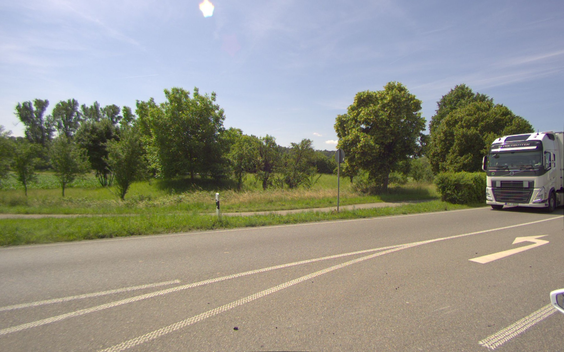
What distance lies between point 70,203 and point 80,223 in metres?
8.67

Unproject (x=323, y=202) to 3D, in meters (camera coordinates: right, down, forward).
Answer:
(2.29, 1.36, 16.68)

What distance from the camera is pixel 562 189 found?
16.1 metres

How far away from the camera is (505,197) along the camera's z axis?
1509 centimetres

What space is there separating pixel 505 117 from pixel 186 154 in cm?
3317

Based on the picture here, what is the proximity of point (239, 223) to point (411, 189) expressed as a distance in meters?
19.6

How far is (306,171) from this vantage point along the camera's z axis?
2848cm

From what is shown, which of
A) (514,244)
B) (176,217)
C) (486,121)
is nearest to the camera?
(514,244)

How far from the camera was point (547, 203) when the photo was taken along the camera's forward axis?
47.4 ft

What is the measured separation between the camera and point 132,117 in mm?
32125

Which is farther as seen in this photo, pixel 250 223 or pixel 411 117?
pixel 411 117

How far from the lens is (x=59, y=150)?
1900 cm

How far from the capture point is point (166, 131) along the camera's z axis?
1033 inches

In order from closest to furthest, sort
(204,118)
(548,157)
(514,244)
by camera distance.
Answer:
(514,244) < (548,157) < (204,118)

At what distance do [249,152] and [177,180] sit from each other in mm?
7719

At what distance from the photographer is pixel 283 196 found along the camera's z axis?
55.7 feet

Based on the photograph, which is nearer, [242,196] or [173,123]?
[242,196]

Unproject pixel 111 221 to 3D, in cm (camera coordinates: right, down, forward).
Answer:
(-477, 115, 797)

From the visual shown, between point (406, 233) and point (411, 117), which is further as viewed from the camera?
point (411, 117)

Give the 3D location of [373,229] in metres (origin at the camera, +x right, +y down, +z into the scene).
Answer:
(2.59, 1.42, 8.34)

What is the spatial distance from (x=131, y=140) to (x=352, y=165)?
1685cm

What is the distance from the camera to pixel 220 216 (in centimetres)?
927

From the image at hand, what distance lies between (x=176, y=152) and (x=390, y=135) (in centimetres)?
1911
